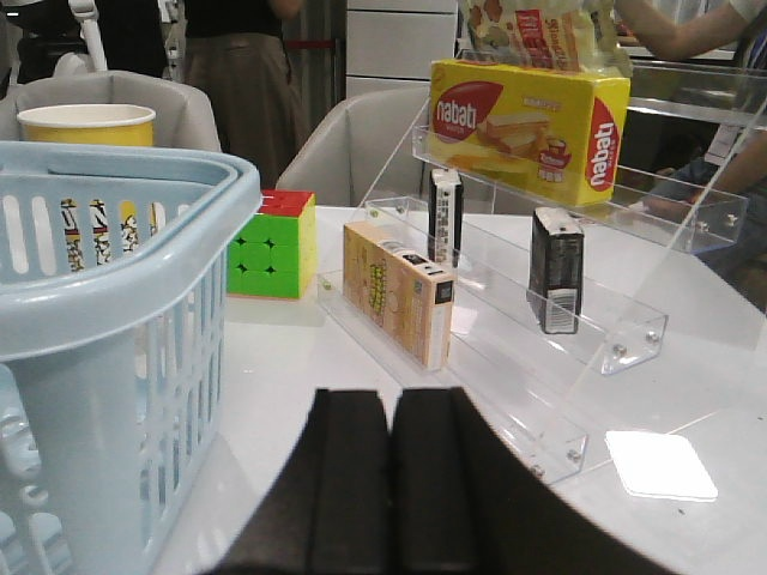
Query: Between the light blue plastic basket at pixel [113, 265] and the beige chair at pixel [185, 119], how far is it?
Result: ~35.7 inches
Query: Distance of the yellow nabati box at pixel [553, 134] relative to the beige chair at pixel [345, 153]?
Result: ~25.7 inches
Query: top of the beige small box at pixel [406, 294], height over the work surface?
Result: ~3.5 inches
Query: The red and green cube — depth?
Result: ~23.1 inches
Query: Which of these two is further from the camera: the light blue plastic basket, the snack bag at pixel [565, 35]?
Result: the snack bag
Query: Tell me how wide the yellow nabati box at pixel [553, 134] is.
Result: ~3.5 inches
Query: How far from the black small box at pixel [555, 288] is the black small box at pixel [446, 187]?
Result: ~5.3 inches
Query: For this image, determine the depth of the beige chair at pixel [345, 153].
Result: ~41.5 inches
